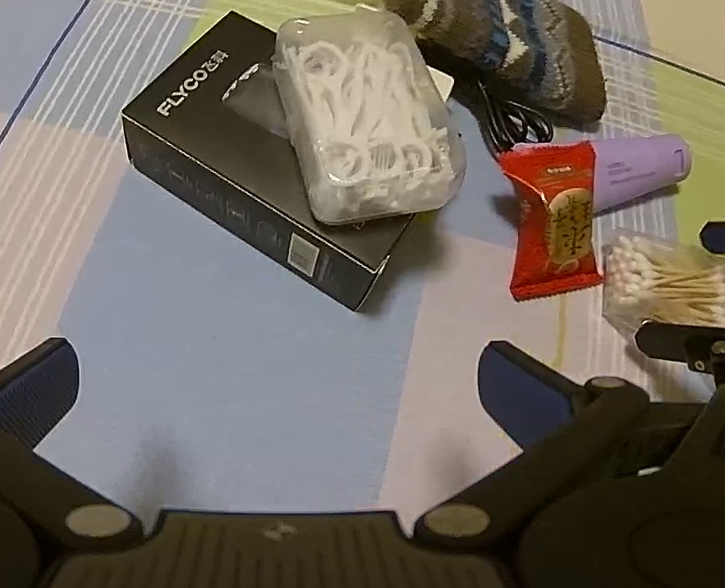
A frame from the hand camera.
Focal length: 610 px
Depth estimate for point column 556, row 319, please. 278 mm
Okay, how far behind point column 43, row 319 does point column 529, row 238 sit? 45 mm
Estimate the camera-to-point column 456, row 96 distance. 319 mm
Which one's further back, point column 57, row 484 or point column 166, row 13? Point column 166, row 13
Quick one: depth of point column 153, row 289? 249 mm
